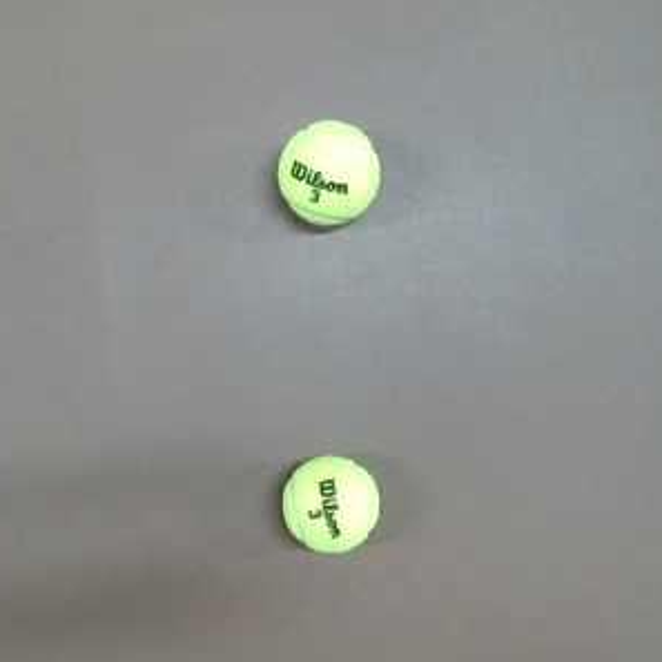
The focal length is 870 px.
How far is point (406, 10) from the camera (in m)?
0.61
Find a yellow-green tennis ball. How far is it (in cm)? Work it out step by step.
Pixel: (328, 174)
Endpoints: (306, 127), (351, 218)
Apparent span = √((351 - 306)² + (218 - 127)²) = 102 px
Real span ≈ 6.8 cm
Distance = focal length × real span / apparent span = 870 × 6.8 / 102 = 58.0 cm
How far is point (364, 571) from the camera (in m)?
0.66
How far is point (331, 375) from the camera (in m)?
0.64
